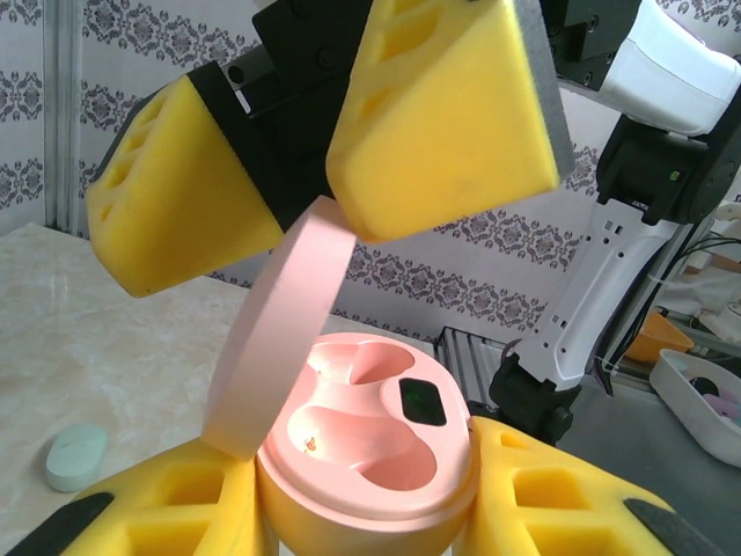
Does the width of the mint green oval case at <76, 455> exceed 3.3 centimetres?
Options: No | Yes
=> Yes
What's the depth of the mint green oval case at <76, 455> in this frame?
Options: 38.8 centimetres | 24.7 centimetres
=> 38.8 centimetres
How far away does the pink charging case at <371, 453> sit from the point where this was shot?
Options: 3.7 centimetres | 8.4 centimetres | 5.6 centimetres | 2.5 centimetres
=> 8.4 centimetres
